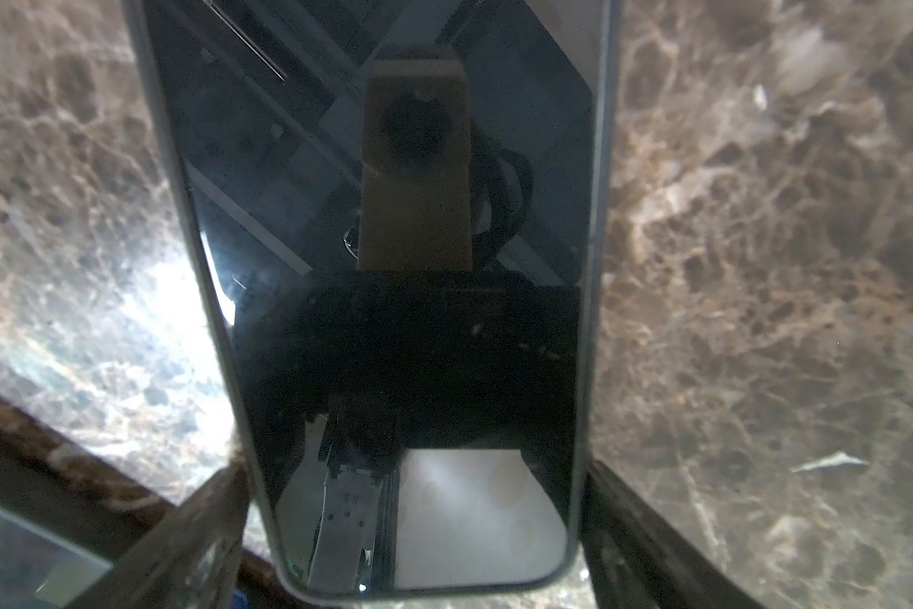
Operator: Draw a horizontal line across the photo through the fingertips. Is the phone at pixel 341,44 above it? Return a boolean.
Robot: True
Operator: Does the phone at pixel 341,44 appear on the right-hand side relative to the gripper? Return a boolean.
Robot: False
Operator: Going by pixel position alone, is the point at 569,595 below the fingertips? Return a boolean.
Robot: True
